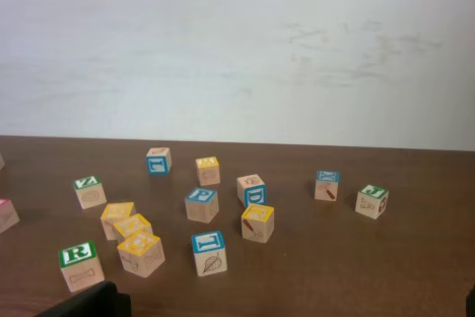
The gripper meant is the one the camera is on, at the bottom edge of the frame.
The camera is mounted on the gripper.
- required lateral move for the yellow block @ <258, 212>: left
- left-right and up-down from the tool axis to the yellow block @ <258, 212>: left 1 inch / down 5 inches
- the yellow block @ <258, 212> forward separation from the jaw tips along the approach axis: 10 inches
